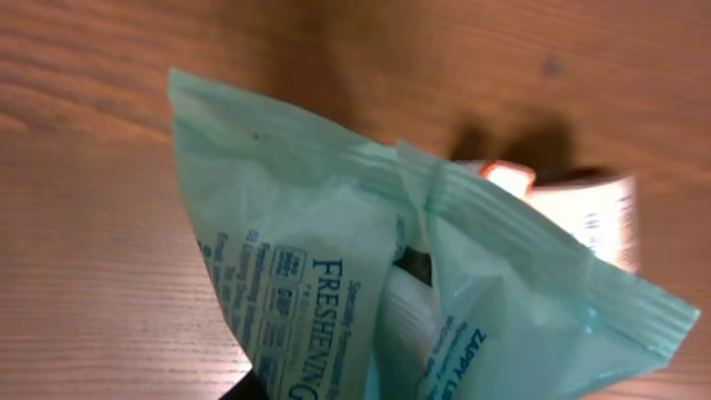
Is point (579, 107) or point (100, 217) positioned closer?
point (100, 217)

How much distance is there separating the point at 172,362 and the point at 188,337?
1.8cm

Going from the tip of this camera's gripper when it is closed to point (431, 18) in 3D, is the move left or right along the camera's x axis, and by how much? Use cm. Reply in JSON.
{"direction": "right", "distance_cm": 4.8}

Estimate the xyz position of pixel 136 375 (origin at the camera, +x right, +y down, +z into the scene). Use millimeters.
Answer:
(-132, 104, 212)

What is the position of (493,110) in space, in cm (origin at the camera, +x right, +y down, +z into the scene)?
(9.2, -6.1, 24.3)

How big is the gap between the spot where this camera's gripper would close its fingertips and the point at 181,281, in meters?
0.157

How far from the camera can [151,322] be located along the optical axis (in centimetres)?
21.1

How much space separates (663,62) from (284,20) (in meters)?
0.281

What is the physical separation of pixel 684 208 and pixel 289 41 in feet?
1.091

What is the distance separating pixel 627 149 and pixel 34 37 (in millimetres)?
383

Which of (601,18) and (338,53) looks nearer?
(338,53)

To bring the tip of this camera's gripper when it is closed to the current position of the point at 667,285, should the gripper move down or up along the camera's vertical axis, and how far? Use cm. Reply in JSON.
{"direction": "down", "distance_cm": 3.7}

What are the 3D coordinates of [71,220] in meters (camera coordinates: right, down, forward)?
(-0.157, 0.011, 0.196)

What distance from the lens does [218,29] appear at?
0.201 meters

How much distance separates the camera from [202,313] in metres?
0.217

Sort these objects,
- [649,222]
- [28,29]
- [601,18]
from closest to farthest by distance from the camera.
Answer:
[28,29], [601,18], [649,222]

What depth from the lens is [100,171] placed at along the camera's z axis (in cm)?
19.6

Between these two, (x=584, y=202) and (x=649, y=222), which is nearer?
(x=584, y=202)

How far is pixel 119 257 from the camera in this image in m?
0.203

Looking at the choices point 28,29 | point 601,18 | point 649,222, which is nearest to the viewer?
point 28,29

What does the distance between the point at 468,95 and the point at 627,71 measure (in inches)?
5.17

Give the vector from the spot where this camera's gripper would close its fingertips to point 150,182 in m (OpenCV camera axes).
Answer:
(-0.116, -0.044, 0.107)

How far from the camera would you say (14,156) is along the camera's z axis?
18.7cm

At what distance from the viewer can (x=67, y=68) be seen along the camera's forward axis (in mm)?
187

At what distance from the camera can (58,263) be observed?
0.645 ft

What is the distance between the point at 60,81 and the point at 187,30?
0.230 feet

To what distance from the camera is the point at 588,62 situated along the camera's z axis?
10.06 inches
